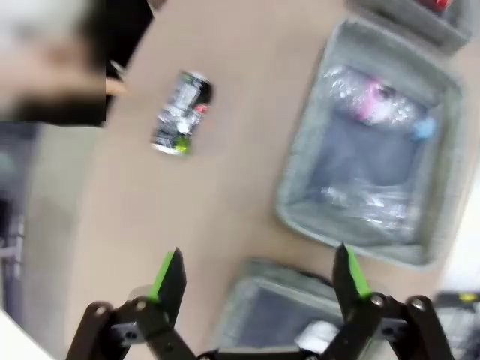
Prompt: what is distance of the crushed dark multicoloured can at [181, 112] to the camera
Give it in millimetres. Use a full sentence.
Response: Relative to the camera, the crushed dark multicoloured can at [181, 112] sits at a depth of 342 mm.

